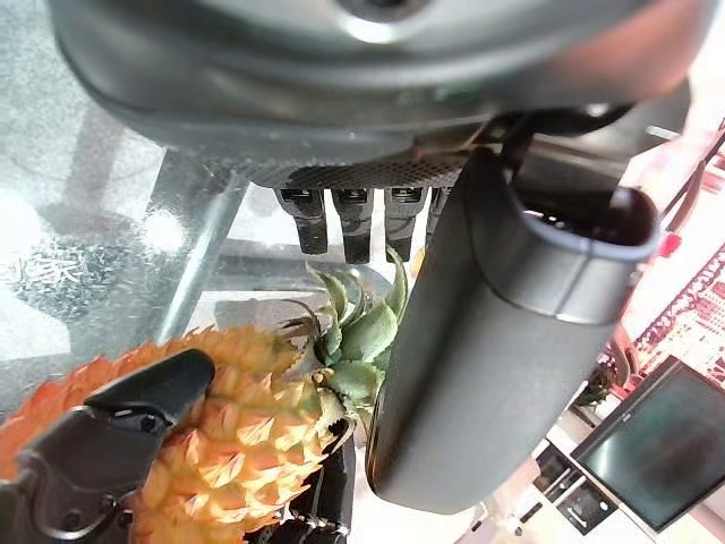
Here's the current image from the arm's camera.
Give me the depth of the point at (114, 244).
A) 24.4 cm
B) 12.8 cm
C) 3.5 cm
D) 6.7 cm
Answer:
A
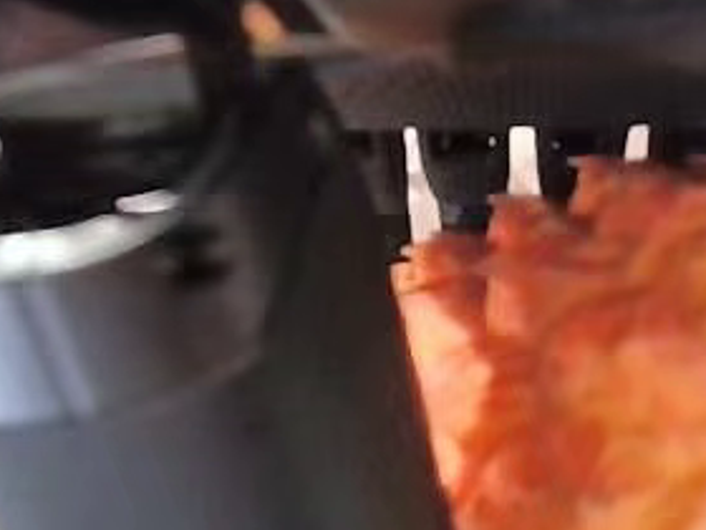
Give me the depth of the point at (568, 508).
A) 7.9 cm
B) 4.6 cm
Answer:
A
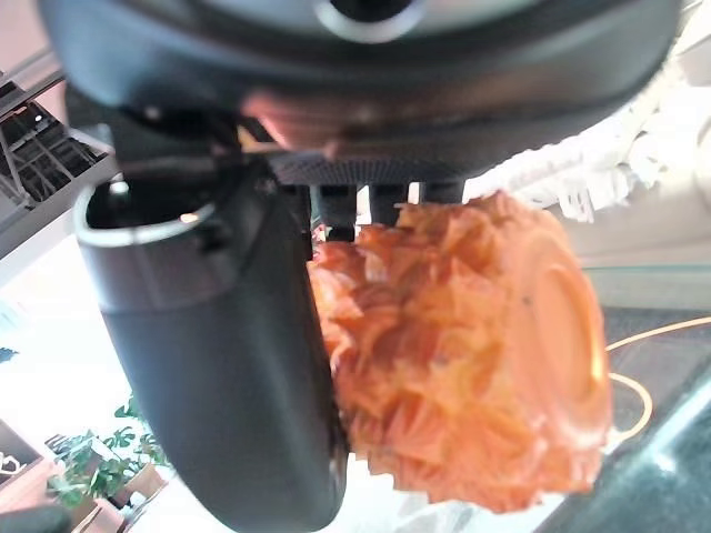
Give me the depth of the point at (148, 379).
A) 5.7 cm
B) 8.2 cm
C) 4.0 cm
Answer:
A
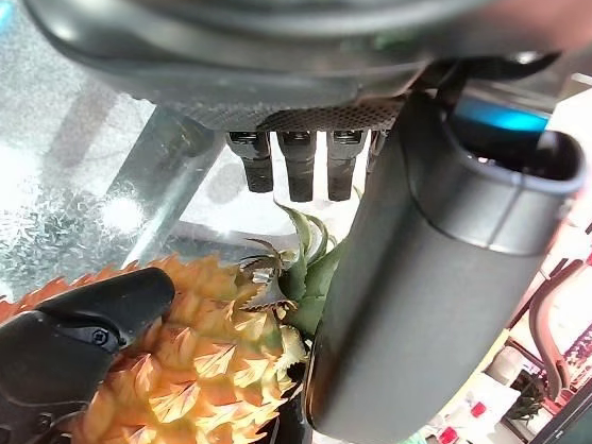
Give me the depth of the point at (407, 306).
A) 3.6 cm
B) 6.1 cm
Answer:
B
